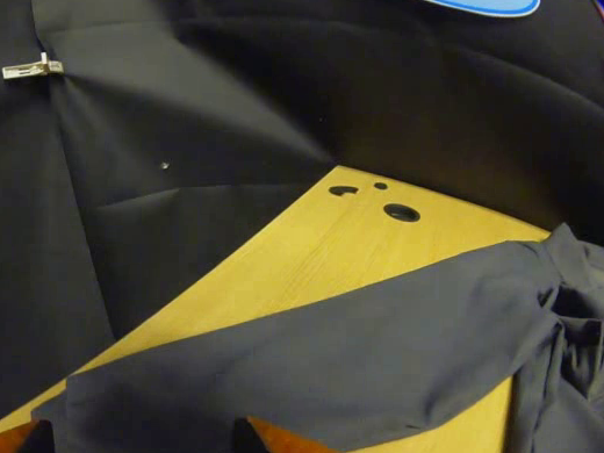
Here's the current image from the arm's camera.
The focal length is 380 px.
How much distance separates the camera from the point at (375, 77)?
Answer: around 0.53 metres
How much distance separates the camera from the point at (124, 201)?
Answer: around 0.59 metres
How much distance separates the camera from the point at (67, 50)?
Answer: around 0.46 metres
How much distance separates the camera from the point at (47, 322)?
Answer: around 0.51 metres
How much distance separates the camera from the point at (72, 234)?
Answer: around 0.54 metres
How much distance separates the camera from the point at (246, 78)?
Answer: around 0.60 metres
